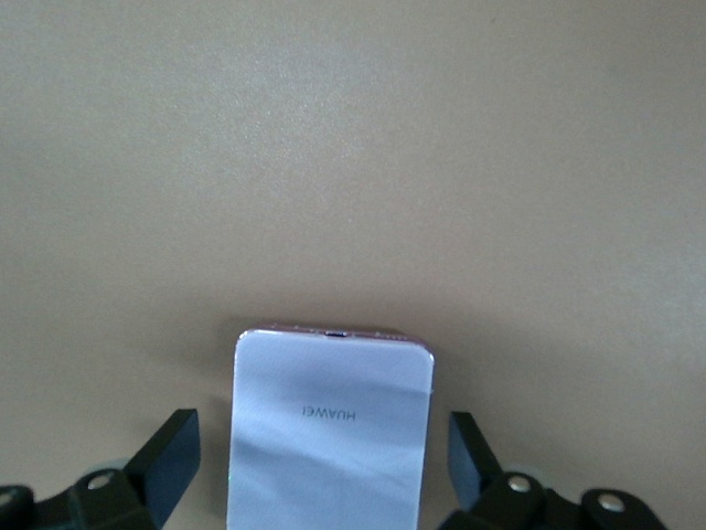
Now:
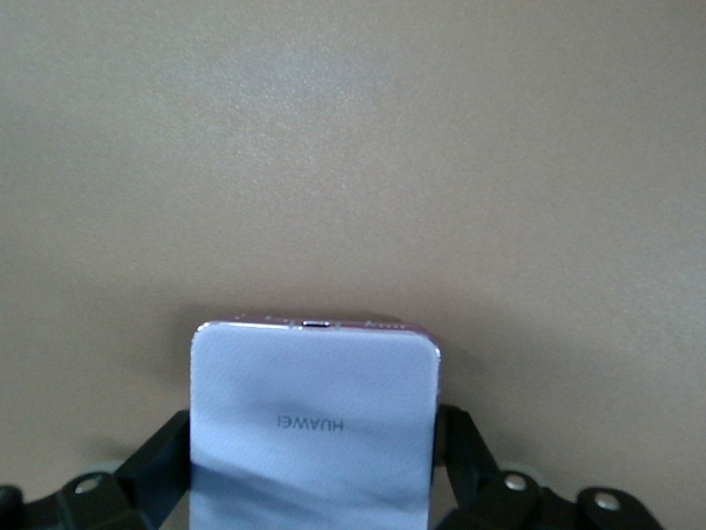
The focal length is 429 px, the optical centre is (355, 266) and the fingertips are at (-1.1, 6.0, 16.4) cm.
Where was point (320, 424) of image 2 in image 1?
[336, 414]
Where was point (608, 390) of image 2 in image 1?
[594, 390]
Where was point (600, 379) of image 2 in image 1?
[586, 380]
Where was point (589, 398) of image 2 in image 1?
[577, 398]
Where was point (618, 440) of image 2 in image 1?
[604, 435]
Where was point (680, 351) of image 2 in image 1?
[665, 353]
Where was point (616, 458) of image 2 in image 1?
[602, 452]
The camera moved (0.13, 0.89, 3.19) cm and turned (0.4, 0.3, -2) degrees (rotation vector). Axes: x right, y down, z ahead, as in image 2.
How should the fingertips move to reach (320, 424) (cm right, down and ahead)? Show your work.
In image 1: (336, 414)
Lens distortion: small, but there's too little parallax to triangulate reliably
Estimated depth ≈ 12.5 cm
Right of the camera = (x - centre x) × depth / focal length = (320 - 355) × 12.5 / 429 = -1.0 cm
Down from the camera = (y - centre y) × depth / focal length = (424 - 266) × 12.5 / 429 = 4.6 cm
Offset = (right, down, depth) - fingertips = (-1.0, 4.6, 12.5) - (-1.1, 6.0, 16.4) = (0.1, -1.4, -3.9) cm
Is that point where the fingertips would close? maybe
